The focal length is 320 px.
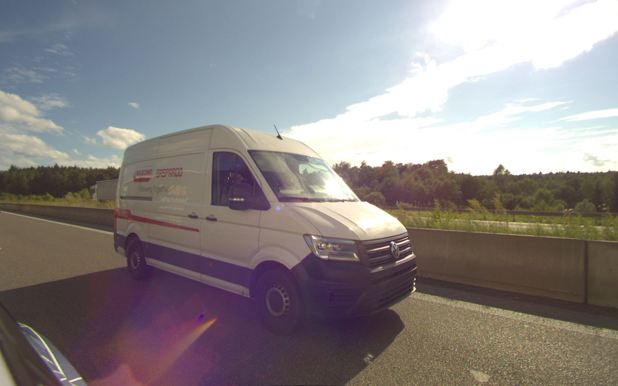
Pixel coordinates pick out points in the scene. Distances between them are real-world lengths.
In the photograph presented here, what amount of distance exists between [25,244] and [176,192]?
9.07 m

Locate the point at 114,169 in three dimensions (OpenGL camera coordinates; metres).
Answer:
(-3.95, 0.45, -6.68)

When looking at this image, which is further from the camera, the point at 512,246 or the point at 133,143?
the point at 133,143

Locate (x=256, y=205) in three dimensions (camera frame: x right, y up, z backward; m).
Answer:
(-0.65, -0.18, -4.35)

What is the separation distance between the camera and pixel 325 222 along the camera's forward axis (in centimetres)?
461

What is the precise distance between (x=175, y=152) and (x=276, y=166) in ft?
5.90

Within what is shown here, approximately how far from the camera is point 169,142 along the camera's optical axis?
5.21m

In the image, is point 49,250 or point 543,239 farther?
point 49,250

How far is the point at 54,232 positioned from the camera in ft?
47.0

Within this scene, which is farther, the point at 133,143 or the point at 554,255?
the point at 133,143

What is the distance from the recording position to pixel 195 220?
14.8 ft

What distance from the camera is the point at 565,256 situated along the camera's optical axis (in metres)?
4.77

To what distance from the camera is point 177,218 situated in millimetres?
4790

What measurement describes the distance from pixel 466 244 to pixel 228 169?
427 cm

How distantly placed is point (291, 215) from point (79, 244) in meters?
9.77

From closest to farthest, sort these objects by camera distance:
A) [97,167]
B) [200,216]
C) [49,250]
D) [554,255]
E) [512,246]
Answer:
[200,216] → [554,255] → [512,246] → [97,167] → [49,250]

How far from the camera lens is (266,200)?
454 centimetres

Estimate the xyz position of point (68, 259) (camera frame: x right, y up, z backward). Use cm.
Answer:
(-585, -163, -798)

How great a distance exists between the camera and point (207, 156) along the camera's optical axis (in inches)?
194

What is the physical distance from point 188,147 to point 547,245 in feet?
18.7

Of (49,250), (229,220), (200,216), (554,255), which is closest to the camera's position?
(229,220)

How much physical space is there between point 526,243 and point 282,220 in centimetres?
398

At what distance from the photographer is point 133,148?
20.3ft
